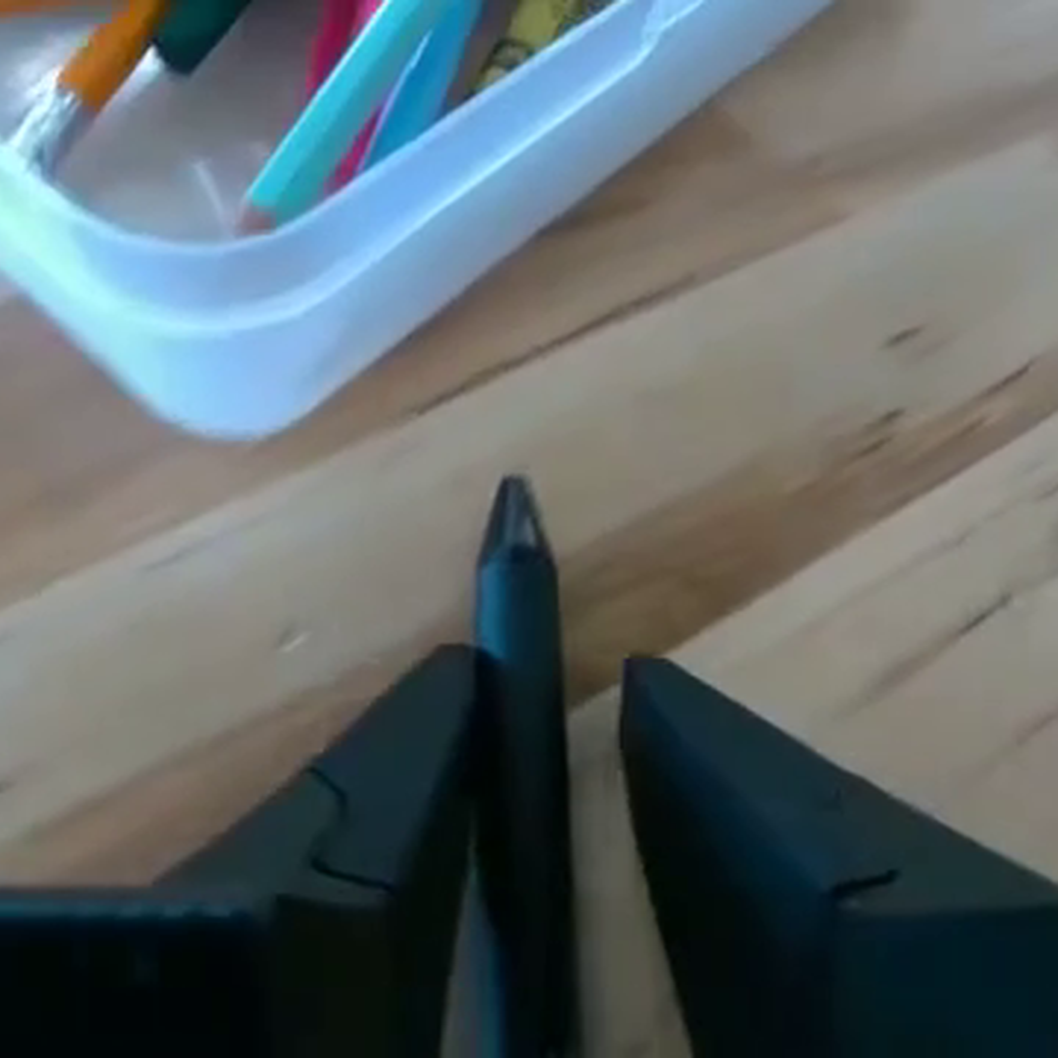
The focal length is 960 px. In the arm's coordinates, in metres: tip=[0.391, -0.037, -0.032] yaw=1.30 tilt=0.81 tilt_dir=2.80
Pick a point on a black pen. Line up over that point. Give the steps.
Black pen: pixel (527, 868)
Where the gripper would land: (559, 703)
Error right in the image ~ -0.009 m
Error up in the image ~ -0.023 m
Image right, in the arm's axes = (cos(yaw), sin(yaw)) = (cos(1.30), sin(1.30)) = (0.267, 0.964)
Image up, in the arm's axes = (-sin(yaw), cos(yaw)) = (-0.964, 0.267)
Move = error right * image right + error up * image up = -0.009 * (0.267, 0.964) + (-0.023) * (-0.964, 0.267) = (0.020, -0.015) m
New position = tip + move = (0.391, -0.037) + (0.020, -0.015) = (0.411, -0.052) m
Distance to move = sqrt(0.020**2 + (-0.015)**2) = 0.025 m
Lined up already (within 0.02 m)? 0.025 >= 0.02, so no
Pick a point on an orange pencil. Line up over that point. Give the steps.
Orange pencil: pixel (95, 72)
Where the gripper would land: (559, 703)
Error right in the image ~ -0.051 m
Error up in the image ~ 0.052 m
Image right, in the arm's axes = (cos(yaw), sin(yaw)) = (cos(1.30), sin(1.30)) = (0.267, 0.964)
Image up, in the arm's axes = (-sin(yaw), cos(yaw)) = (-0.964, 0.267)
Move = error right * image right + error up * image up = -0.051 * (0.267, 0.964) + 0.052 * (-0.964, 0.267) = (-0.064, -0.035) m
New position = tip + move = (0.391, -0.037) + (-0.064, -0.035) = (0.327, -0.072) m
Distance to move = sqrt((-0.064)**2 + (-0.035)**2) = 0.073 m
Lined up already (within 0.02 m)? 0.073 >= 0.02, so no
